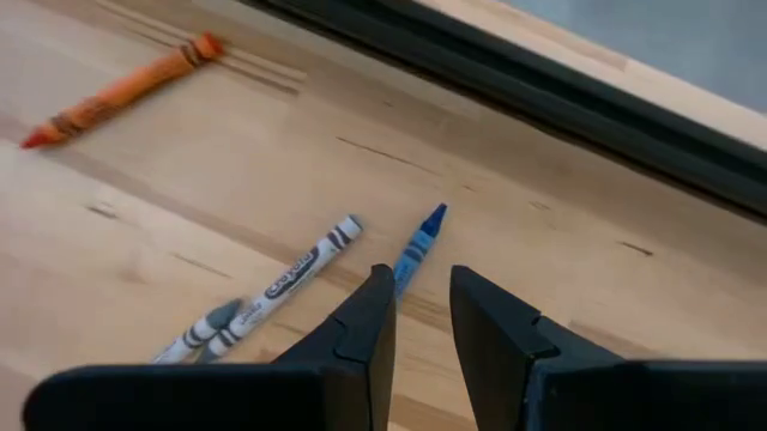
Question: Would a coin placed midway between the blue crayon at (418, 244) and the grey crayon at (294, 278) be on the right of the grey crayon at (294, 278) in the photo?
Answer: yes

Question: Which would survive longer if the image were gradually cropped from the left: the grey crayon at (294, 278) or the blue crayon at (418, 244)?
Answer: the blue crayon

